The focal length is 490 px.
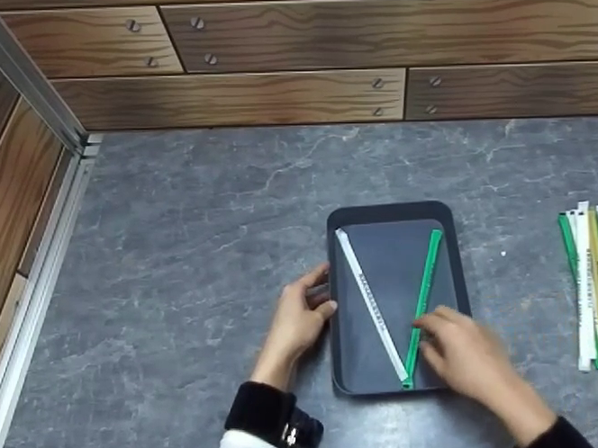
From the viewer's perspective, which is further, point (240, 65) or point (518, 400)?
point (240, 65)

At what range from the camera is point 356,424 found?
608 mm

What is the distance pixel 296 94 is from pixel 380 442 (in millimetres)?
561

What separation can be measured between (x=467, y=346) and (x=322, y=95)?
0.500m

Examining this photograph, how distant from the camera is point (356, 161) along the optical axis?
811mm

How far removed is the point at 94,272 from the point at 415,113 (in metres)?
0.579

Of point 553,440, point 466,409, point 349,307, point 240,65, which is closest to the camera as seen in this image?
point 553,440

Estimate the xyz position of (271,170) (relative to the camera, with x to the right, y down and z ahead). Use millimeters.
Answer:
(-44, -89, 822)

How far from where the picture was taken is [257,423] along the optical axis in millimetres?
523

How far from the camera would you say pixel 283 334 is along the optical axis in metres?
0.573

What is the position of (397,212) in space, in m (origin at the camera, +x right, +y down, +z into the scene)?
(0.145, -0.017, 0.709)

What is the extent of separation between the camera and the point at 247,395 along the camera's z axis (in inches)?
21.51

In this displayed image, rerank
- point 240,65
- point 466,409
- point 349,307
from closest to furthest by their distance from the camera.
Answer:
1. point 466,409
2. point 349,307
3. point 240,65

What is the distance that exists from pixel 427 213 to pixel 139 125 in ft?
1.807

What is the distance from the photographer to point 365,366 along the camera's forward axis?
637 mm

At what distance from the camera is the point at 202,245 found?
30.33 inches

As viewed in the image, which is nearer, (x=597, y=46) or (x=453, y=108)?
(x=597, y=46)

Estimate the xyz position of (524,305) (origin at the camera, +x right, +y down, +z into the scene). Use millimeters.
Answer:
(312, 113, 651)

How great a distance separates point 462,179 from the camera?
2.506 ft

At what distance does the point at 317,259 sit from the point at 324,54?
1.045ft

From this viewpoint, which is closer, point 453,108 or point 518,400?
point 518,400

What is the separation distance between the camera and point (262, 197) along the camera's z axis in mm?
799

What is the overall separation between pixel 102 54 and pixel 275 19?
0.933ft
